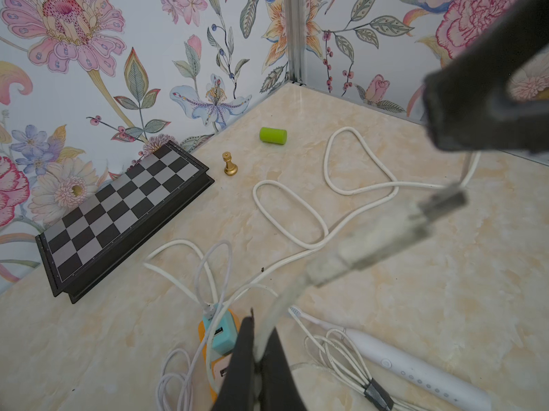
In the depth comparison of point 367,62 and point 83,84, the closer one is point 83,84.
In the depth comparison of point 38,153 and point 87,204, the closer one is point 38,153.
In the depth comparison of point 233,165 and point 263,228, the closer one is point 263,228.
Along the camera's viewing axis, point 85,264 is 0.359 metres out.
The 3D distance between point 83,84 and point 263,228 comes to 0.386 metres.
